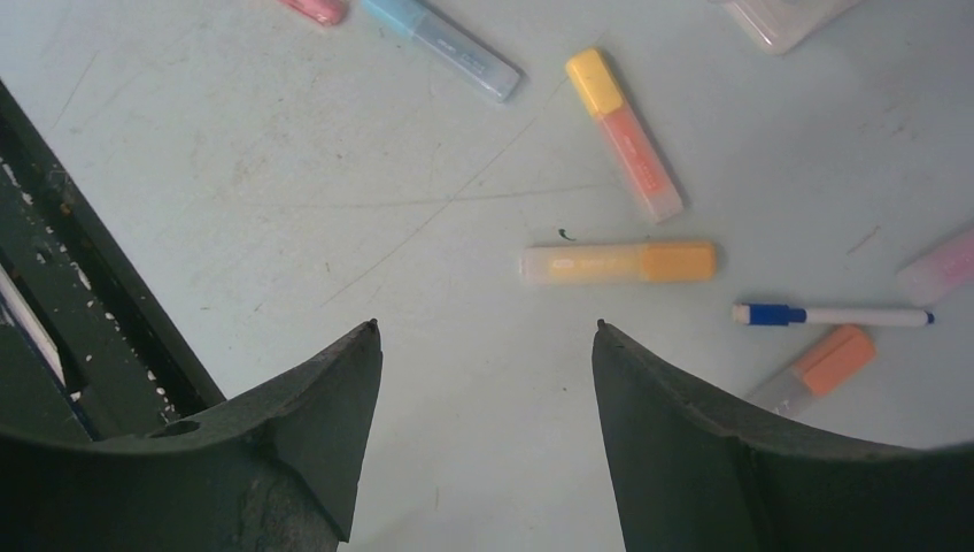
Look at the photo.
Looking at the gripper, you'd find the pink highlighter at (942, 270) off to the right in this shot.
Looking at the image, the pink highlighter at (942, 270) is positioned relative to the orange highlighter at (586, 68) in this vertical direction: down.
Carrying the pink highlighter at (942, 270) to the yellow highlighter at (661, 261) means a horizontal move to the left in the frame.
Horizontal move in the image needed to bring the orange highlighter at (586, 68) to the blue highlighter at (420, 25): left.
The way the orange highlighter at (586, 68) must go, vertically in the frame, to land at the yellow highlighter at (661, 261) is down.
Looking at the image, the blue highlighter at (420, 25) is positioned relative to the yellow highlighter at (661, 261) in this vertical direction: up.
